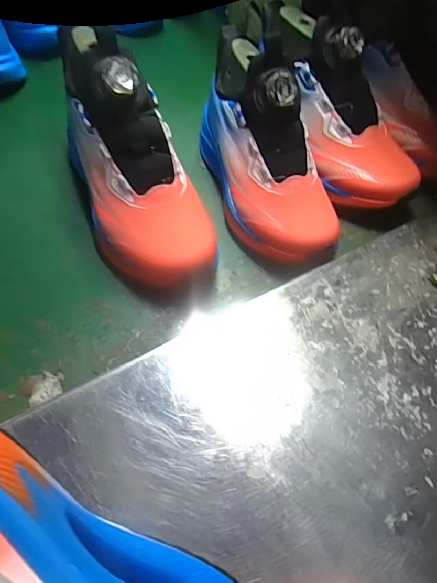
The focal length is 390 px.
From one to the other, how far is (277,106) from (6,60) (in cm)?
36.5

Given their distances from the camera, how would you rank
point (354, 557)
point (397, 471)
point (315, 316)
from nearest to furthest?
1. point (354, 557)
2. point (397, 471)
3. point (315, 316)

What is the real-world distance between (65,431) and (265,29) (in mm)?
455

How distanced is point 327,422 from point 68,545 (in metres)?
0.193

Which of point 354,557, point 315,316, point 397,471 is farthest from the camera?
point 315,316

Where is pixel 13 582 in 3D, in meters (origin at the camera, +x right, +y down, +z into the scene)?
(-0.065, 0.093, 0.124)

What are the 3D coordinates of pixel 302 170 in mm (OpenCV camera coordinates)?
(79, -114, 364)

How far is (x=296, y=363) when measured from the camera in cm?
30.5

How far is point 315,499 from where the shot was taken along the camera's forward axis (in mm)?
253

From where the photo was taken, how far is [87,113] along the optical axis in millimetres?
337

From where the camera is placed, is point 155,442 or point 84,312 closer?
point 155,442

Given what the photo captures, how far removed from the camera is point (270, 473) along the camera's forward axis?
10.19 inches

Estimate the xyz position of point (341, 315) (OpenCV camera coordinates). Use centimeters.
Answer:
(10.5, 2.1, 32.8)

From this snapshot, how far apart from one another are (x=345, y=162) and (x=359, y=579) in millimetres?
352

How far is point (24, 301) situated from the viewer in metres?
0.358

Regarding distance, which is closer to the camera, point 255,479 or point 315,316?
point 255,479

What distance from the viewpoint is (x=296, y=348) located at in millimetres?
314

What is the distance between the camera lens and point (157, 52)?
1.899ft

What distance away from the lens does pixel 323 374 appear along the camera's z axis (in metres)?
0.301

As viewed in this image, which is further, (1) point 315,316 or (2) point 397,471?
(1) point 315,316

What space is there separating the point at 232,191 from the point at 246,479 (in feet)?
0.862

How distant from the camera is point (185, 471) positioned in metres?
0.256

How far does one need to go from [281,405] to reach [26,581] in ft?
0.633
